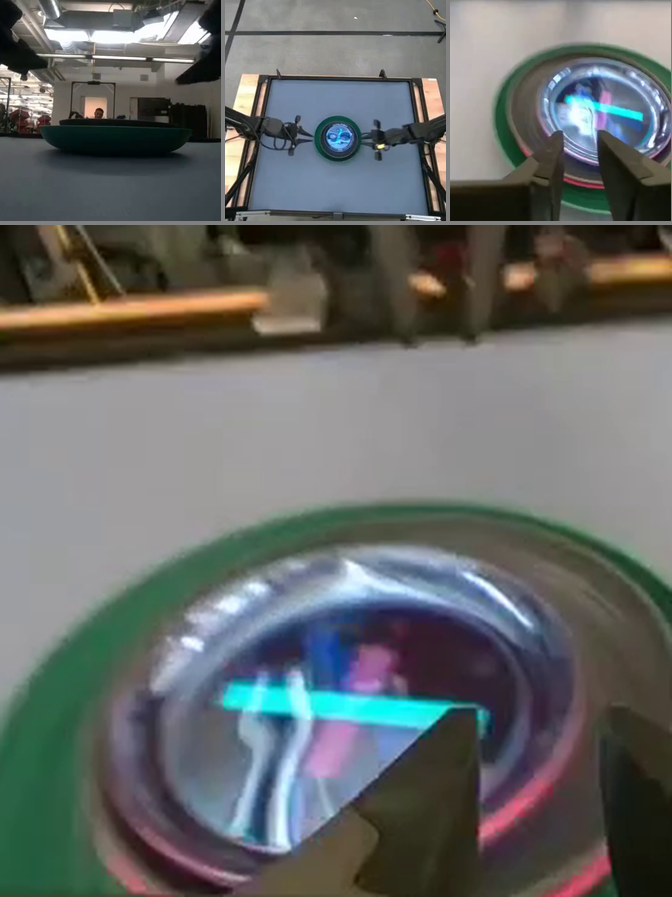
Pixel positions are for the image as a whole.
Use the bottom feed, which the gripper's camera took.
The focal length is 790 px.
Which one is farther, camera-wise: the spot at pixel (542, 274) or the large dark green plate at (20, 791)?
the spot at pixel (542, 274)
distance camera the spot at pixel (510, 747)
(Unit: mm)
around 245 mm
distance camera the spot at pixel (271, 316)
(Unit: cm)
around 66.2 cm
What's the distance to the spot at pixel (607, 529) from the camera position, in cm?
around 39.6 cm
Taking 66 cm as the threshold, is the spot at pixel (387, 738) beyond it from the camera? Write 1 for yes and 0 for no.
0
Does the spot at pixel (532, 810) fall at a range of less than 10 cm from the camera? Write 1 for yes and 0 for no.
0
